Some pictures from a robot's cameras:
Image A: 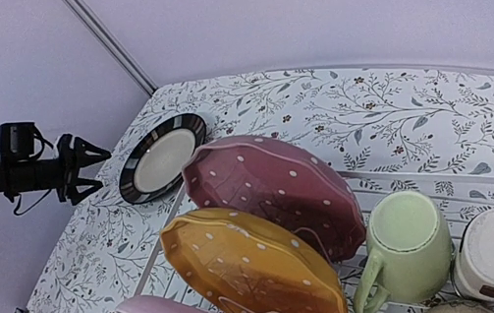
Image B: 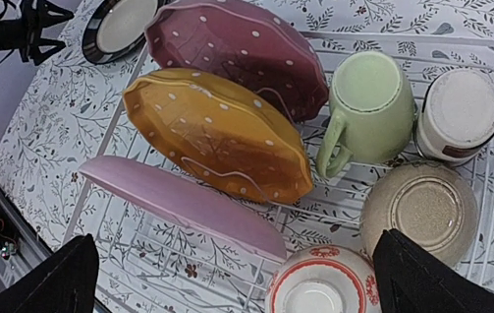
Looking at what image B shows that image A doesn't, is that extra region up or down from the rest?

down

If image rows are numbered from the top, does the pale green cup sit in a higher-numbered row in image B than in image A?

no

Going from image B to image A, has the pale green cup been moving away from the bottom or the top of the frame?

the top

